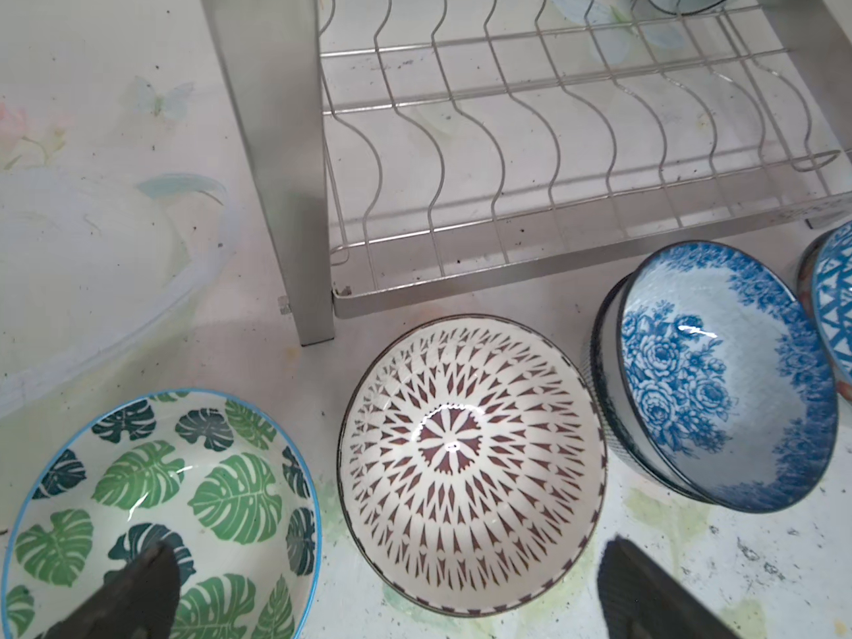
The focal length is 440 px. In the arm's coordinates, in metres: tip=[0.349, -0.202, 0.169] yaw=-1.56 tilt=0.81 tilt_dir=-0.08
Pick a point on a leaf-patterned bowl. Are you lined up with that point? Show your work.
Leaf-patterned bowl: pixel (186, 472)
Spot straight below the gripper: (366, 532)
Offset right in the picture ~ -0.090 m
Offset up in the picture ~ 0.023 m
Picture right, in the arm's axes = (cos(yaw), sin(yaw)) = (cos(-1.56), sin(-1.56)) = (0.011, -1.000)
Picture up, in the arm's axes = (-sin(yaw), cos(yaw)) = (1.000, 0.011)
Move = offset right * picture right + offset up * picture up = -0.090 * (0.011, -1.000) + 0.023 * (1.000, 0.011) = (0.022, 0.090) m
Target = tip + move = (0.349, -0.202) + (0.022, 0.090) = (0.371, -0.112) m
Length of the move = sqrt(0.022**2 + 0.090**2) = 0.093 m
Lined up (within 0.02 m)? 0.093 >= 0.02, so no
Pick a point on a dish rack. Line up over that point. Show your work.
Dish rack: pixel (489, 135)
Spot straight below the gripper: (366, 532)
Offset right in the picture ~ 0.087 m
Offset up in the picture ~ 0.237 m
Picture right, in the arm's axes = (cos(yaw), sin(yaw)) = (cos(-1.56), sin(-1.56)) = (0.011, -1.000)
Picture up, in the arm's axes = (-sin(yaw), cos(yaw)) = (1.000, 0.011)
Move = offset right * picture right + offset up * picture up = 0.087 * (0.011, -1.000) + 0.237 * (1.000, 0.011) = (0.238, -0.084) m
Target = tip + move = (0.349, -0.202) + (0.238, -0.084) = (0.587, -0.286) m
Length of the move = sqrt(0.238**2 + (-0.084)**2) = 0.252 m
Lined up already (within 0.02 m)? 0.252 >= 0.02, so no
